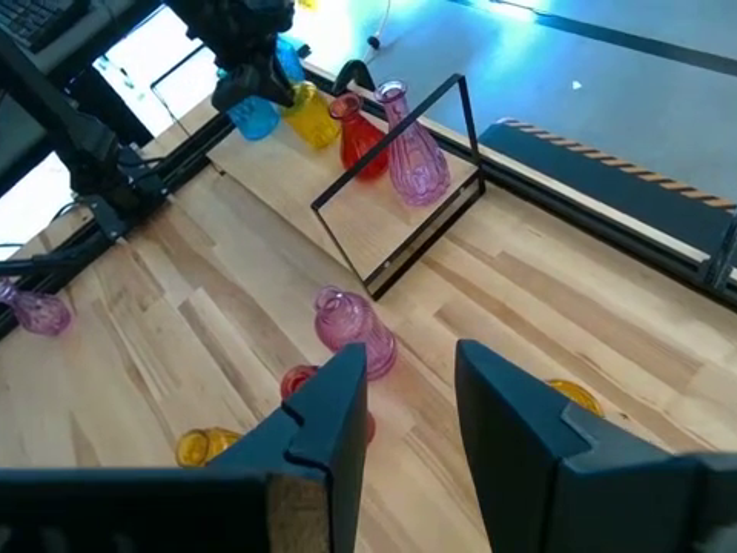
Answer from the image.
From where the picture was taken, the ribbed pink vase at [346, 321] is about 18.7in away.
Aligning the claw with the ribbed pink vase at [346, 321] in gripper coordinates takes 1.2in left and 6.0in down.
